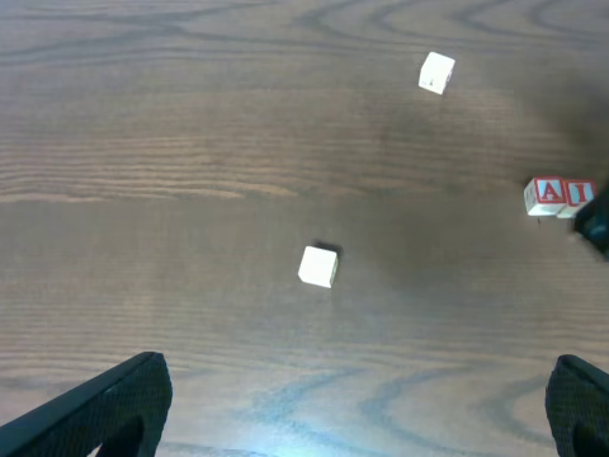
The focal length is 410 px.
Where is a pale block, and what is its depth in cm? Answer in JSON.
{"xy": [319, 262], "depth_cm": 39.7}
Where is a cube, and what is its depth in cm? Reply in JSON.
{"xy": [544, 194], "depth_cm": 41.1}
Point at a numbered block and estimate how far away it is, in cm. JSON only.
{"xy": [581, 192], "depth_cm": 41.1}
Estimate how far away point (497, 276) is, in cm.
41.7
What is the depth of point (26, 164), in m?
0.480
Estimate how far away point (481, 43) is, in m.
0.517
